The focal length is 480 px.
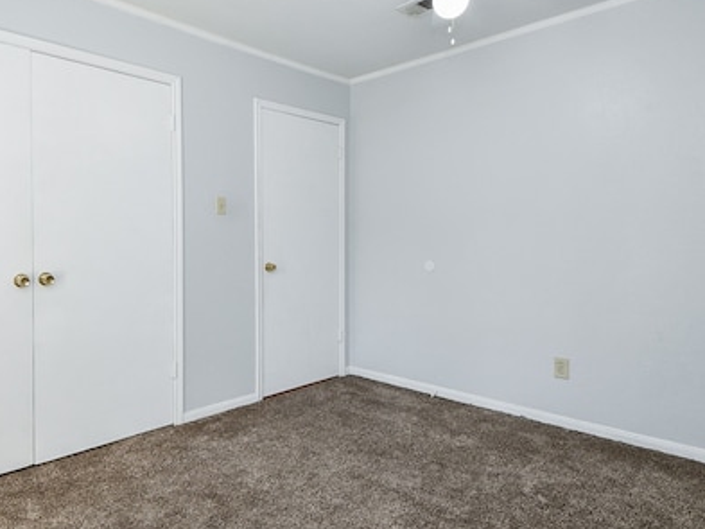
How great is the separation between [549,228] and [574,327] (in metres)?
0.60

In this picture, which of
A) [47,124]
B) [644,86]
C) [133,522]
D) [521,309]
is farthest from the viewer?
[521,309]

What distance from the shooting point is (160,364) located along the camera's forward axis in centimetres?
281

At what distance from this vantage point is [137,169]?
2641mm

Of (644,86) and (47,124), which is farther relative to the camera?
(644,86)

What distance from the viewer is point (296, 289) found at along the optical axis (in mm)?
3630

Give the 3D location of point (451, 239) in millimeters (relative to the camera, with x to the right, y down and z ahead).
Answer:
(671, -185, 3466)

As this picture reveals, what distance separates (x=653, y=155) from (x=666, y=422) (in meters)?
1.41

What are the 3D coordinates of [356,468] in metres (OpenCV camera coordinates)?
(0.00, 1.01, 2.47)

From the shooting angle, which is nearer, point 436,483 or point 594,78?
point 436,483

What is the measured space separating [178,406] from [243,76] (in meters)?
2.19

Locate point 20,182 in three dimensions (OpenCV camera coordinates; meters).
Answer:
(-1.64, -0.41, 2.19)

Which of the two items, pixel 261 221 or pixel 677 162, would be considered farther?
pixel 261 221

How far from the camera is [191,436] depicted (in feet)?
9.01

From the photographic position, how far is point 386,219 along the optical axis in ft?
12.5

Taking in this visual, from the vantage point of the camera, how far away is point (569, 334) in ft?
9.94

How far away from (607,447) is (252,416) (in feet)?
6.66

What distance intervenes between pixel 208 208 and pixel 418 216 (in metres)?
1.53

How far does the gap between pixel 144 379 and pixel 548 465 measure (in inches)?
87.3

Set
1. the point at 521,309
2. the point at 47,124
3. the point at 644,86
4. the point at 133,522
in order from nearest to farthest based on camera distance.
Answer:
the point at 133,522 → the point at 47,124 → the point at 644,86 → the point at 521,309

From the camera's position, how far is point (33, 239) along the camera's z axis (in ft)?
7.39

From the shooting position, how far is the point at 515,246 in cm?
319

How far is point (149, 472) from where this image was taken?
7.66 ft
